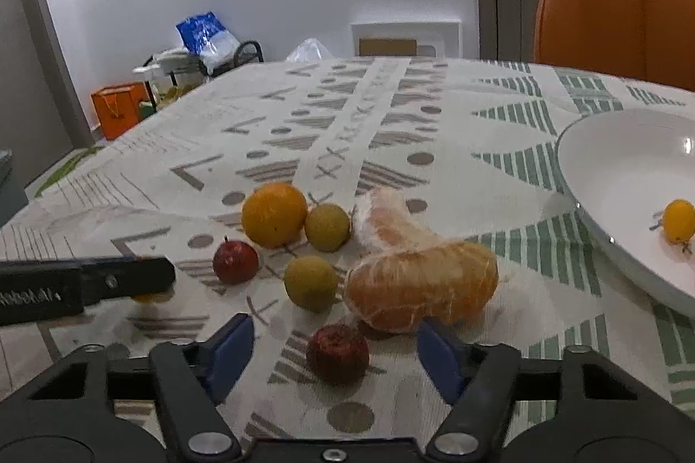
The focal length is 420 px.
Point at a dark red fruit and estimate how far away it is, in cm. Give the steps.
Pixel: (337, 353)
Opposite edges: (306, 354), (369, 354)
Apparent span = 369 - 306 = 63 px
Actual span ≈ 2.6 cm
Distance from the camera = focal length × actual span / apparent span = 420 × 2.6 / 63 = 17.3 cm
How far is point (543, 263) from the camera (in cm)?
20.0
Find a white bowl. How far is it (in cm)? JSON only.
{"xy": [621, 154], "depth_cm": 24.0}
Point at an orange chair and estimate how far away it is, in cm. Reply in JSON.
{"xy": [644, 19], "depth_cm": 53.5}
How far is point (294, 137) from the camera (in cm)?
34.6
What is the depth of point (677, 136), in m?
0.231
